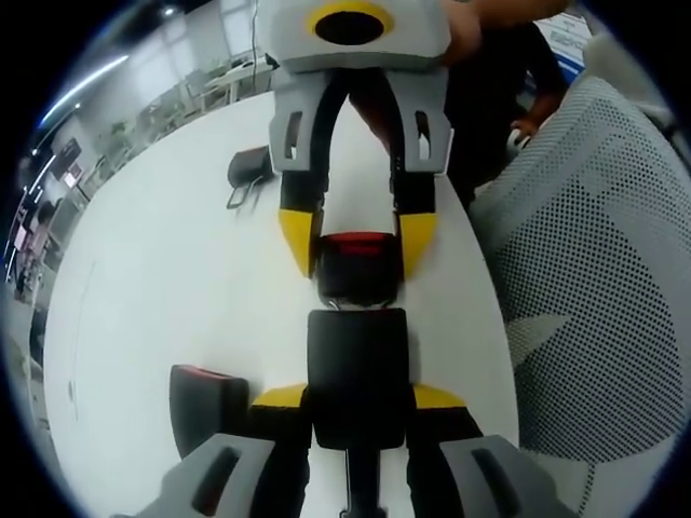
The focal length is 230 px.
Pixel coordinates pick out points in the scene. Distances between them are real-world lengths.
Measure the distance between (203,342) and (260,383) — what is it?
2.24 inches

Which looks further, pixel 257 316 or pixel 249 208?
pixel 249 208

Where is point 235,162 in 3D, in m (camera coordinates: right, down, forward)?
(-0.125, -0.118, 0.199)

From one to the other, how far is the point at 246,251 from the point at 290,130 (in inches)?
4.11

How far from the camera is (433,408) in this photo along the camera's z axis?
0.077 metres

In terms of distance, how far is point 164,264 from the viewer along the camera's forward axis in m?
0.171

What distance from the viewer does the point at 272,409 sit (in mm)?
76

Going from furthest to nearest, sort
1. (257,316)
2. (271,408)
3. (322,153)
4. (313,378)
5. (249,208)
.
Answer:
(249,208), (257,316), (322,153), (313,378), (271,408)

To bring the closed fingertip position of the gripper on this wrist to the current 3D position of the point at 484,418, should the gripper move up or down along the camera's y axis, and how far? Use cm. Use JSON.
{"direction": "down", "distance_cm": 3.6}

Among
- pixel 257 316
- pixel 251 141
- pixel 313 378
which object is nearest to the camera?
pixel 313 378

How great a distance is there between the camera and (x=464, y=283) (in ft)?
0.504

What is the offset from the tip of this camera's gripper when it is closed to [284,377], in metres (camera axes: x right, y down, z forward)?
(-0.047, 0.007, 0.014)

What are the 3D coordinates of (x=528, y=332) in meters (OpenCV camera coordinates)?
(0.131, 0.044, 0.131)

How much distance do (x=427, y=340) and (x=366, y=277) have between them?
0.057 meters

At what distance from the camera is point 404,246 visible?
0.418 ft

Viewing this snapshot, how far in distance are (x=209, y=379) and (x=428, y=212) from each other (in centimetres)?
15.7

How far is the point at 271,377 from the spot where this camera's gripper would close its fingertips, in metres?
0.058

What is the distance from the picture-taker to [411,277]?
0.157 m

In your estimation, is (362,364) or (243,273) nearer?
(362,364)

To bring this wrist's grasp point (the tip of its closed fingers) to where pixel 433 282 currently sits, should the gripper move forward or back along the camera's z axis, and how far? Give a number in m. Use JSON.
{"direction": "forward", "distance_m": 0.039}

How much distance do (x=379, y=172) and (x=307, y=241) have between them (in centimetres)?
12.3

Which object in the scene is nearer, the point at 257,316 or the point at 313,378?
the point at 313,378

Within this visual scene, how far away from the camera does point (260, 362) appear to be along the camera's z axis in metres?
0.133

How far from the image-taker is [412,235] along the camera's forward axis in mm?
124

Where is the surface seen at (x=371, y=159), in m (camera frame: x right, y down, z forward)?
(0.019, -0.121, 0.220)

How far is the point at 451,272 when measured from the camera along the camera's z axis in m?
0.158

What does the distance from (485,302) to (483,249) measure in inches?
2.18
